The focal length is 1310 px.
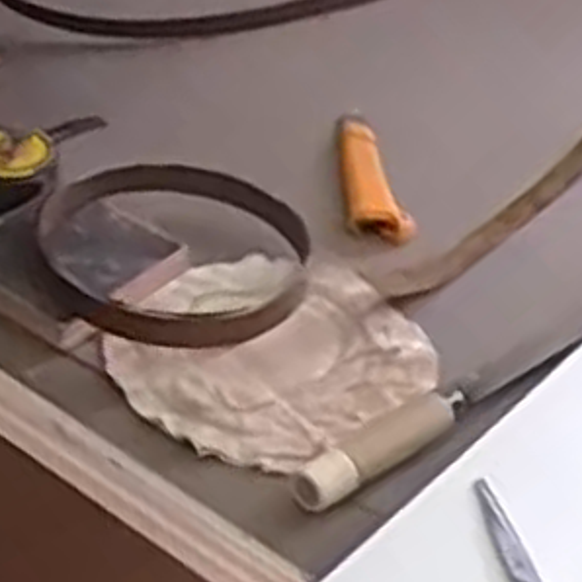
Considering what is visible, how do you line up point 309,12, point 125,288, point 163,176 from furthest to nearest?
point 309,12, point 163,176, point 125,288

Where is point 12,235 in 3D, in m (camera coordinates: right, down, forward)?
(-0.181, -0.036, 0.846)

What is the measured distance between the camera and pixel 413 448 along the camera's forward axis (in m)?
0.72

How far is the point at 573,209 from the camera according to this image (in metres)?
0.93

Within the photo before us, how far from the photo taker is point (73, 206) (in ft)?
2.81

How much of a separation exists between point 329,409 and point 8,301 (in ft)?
0.68

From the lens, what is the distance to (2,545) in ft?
2.99

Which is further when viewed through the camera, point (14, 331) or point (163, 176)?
point (163, 176)

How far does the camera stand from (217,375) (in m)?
0.76

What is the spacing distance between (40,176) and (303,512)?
325 mm

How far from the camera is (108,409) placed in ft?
2.47

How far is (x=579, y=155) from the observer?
0.98 metres

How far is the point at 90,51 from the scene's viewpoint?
3.598 feet

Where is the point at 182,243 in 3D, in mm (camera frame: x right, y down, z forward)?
(-70, -31, 852)

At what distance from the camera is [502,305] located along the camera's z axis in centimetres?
82.6

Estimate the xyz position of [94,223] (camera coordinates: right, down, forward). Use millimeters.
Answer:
(-129, -44, 861)

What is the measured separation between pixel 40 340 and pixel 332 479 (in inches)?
8.30

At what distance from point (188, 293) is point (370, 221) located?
0.15m

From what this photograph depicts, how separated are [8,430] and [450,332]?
0.28m

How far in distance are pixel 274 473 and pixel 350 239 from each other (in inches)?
8.92

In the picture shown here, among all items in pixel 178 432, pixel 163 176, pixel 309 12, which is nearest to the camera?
pixel 178 432

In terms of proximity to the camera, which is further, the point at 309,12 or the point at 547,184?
the point at 309,12

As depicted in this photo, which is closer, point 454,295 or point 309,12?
point 454,295
